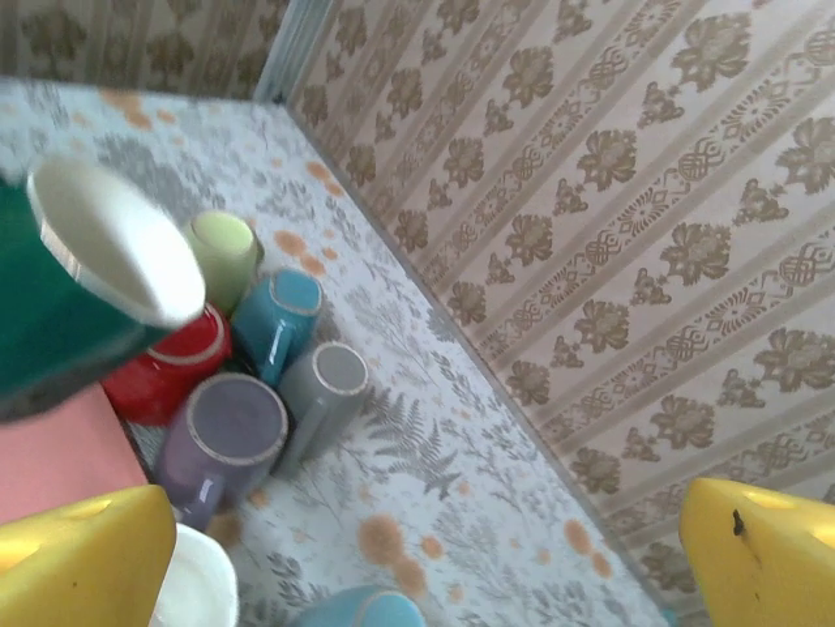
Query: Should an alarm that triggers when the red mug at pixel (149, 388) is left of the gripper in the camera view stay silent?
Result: no
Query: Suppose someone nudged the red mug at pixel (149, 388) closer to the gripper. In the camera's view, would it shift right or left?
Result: right
